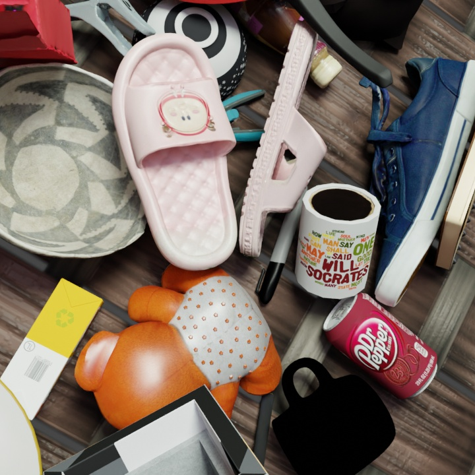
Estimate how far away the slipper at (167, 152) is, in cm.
55.4
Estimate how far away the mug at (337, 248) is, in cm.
61.5
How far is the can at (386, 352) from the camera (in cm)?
62.8
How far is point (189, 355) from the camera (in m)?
0.520
